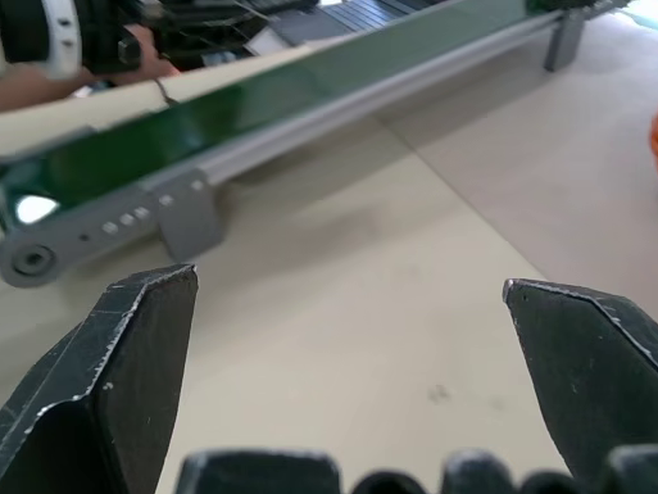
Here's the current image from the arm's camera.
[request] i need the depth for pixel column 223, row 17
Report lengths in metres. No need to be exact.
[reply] Approximately 0.31 metres.
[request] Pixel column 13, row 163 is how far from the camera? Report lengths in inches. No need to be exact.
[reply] Approximately 13 inches.
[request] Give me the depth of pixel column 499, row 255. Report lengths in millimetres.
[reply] Approximately 348 millimetres.
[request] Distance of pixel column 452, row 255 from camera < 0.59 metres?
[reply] Yep.
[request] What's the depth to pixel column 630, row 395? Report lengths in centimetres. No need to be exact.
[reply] Approximately 7 centimetres.
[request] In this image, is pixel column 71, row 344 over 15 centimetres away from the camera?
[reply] Nope.
